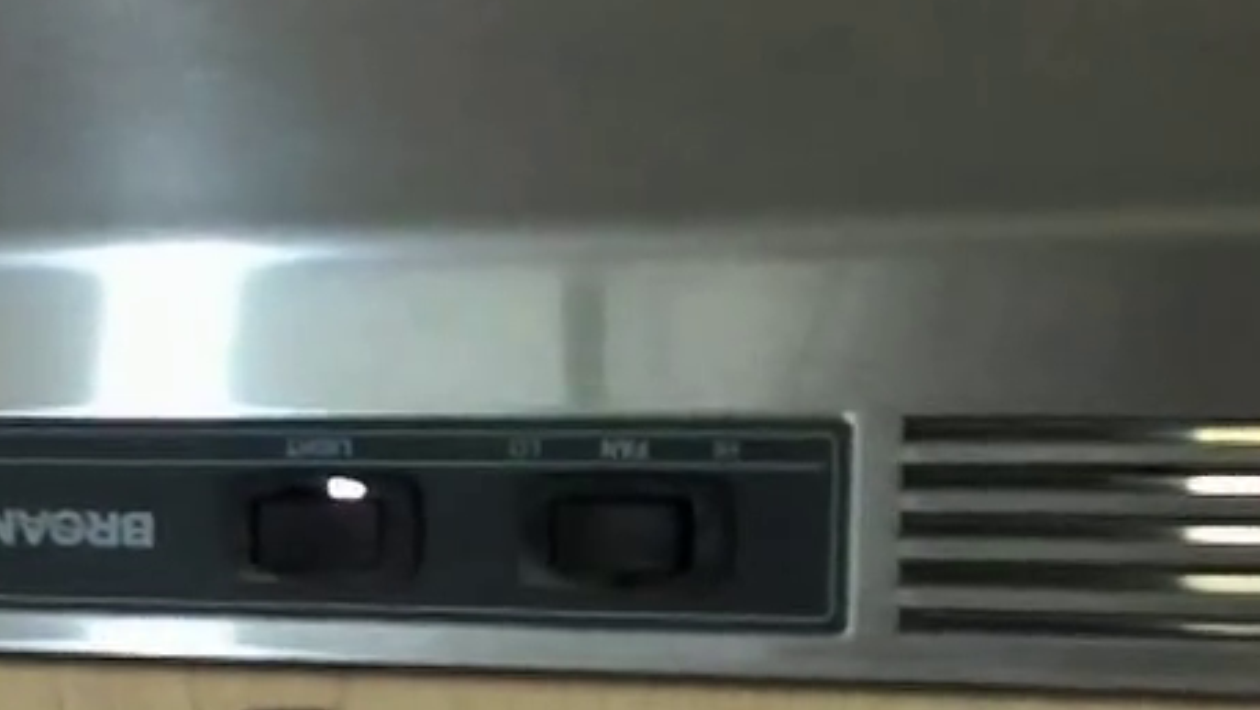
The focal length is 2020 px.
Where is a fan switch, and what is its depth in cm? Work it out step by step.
Pixel: (623, 543)
Edges: (543, 540), (700, 540)
Span in the image = 700 − 543 = 157 px
Actual span ≈ 2.3 cm
Depth = focal length × actual span / span in the image = 2020 × 2.3 / 157 = 29.6 cm
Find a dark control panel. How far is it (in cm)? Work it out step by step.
Pixel: (469, 538)
Edges: (387, 619), (388, 418)
Span in the image = √((388 − 387)² + (619 − 418)²) = 201 px
Actual span ≈ 3.0 cm
Depth = focal length × actual span / span in the image = 2020 × 3.0 / 201 = 30.1 cm
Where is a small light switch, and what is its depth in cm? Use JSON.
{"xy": [317, 538], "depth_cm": 30.3}
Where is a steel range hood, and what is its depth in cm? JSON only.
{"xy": [947, 4], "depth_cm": 22.3}
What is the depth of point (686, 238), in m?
0.283
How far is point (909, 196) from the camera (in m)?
0.267
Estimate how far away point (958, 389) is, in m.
0.274
